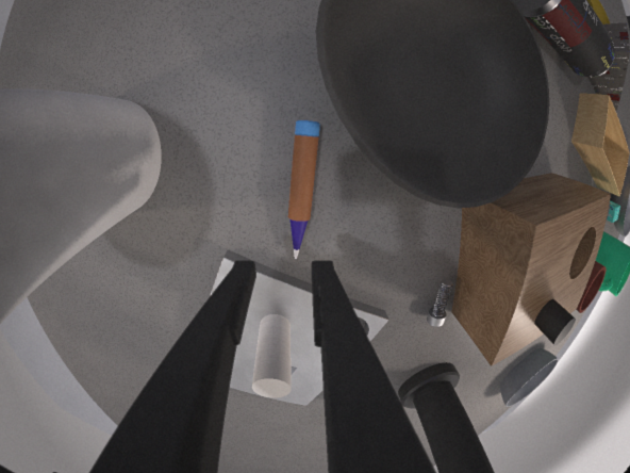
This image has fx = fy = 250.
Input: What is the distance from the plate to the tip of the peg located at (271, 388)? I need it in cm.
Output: 6.2
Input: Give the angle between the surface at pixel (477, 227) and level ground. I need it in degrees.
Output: 90
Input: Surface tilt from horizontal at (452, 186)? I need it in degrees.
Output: 62
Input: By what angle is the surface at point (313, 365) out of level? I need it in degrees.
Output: 0
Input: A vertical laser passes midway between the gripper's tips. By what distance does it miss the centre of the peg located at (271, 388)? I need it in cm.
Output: 8.9
